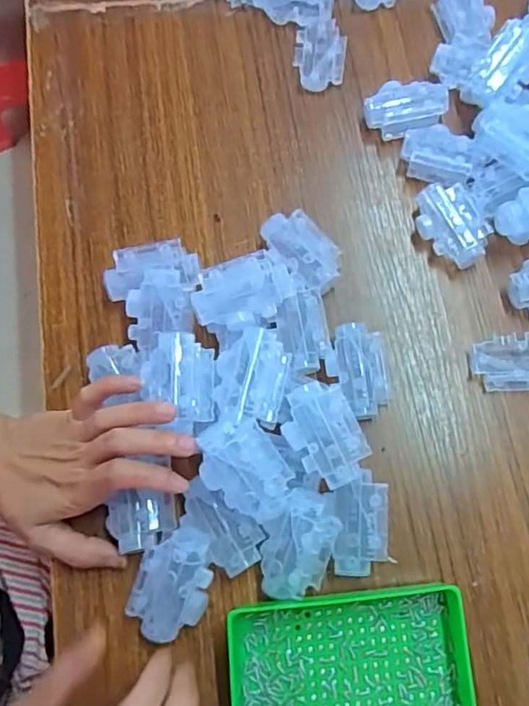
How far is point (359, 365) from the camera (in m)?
0.407
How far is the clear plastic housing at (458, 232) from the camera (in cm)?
45.7
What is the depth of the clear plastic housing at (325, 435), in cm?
37.2
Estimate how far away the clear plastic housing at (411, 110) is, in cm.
48.1
